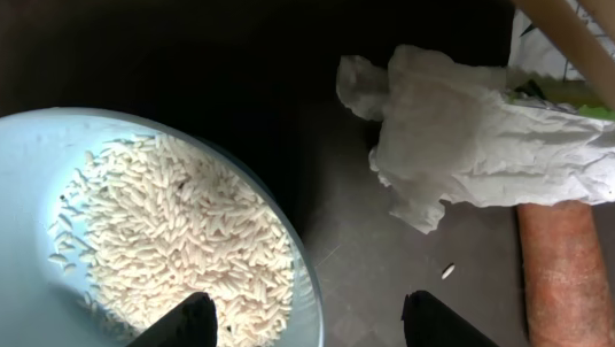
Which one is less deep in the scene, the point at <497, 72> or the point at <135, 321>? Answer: the point at <497, 72>
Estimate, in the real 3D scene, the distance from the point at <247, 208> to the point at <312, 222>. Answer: 3.0 cm
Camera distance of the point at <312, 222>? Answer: 14.2 cm
